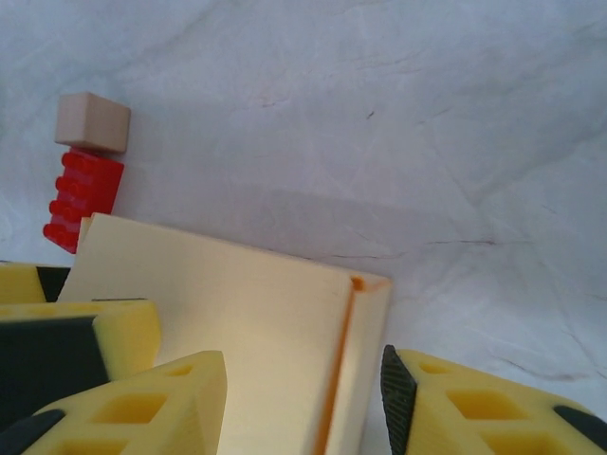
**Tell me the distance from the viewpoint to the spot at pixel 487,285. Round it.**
15 cm

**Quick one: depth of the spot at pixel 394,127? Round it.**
17 cm

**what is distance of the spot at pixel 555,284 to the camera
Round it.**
14 cm

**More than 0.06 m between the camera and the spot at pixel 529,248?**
yes

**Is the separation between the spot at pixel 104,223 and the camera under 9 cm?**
no

